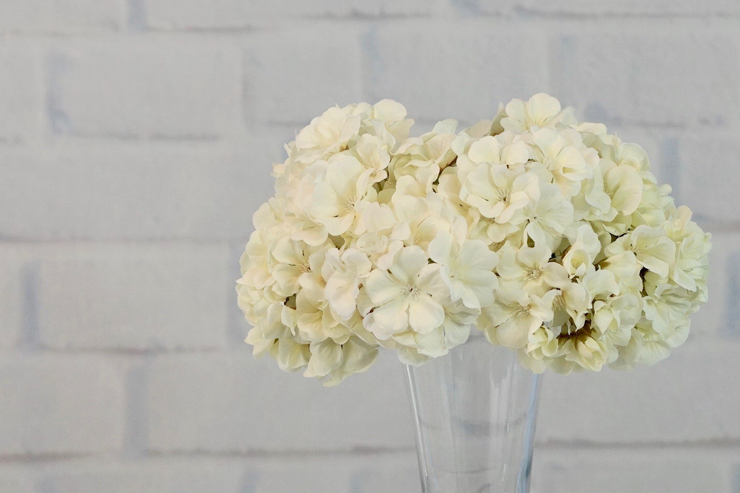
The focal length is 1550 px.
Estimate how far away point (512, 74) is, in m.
1.088
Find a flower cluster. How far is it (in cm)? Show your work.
Position in the image: (468, 243)
Opposite edges: (252, 243), (706, 247)
Apparent size = √((706 - 252)² + (247 - 243)²) = 454 px
Actual size ≈ 24.0 cm
Distance = focal length · actual size / apparent size = 1550 · 24.0 / 454 = 81.9 cm
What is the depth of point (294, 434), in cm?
110.9
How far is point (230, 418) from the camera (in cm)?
110.6
